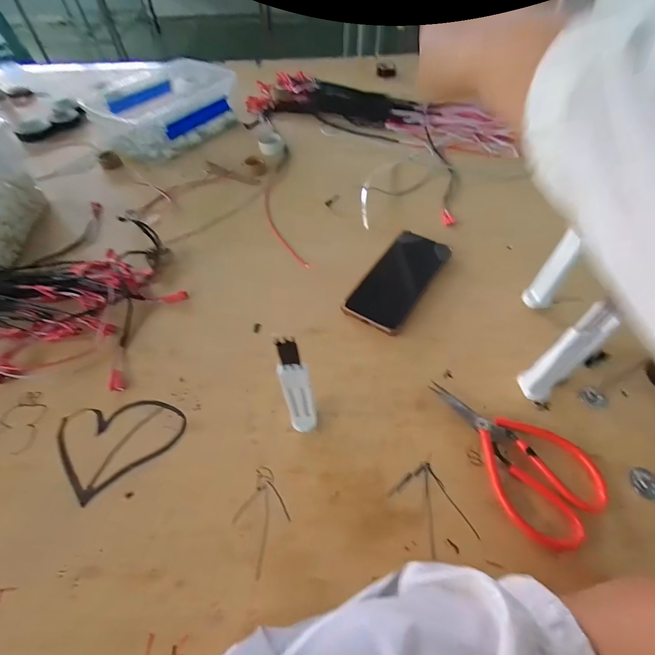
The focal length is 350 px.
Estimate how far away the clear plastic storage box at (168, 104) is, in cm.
67.4
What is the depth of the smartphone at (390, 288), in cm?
43.6
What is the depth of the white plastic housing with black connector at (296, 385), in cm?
28.3
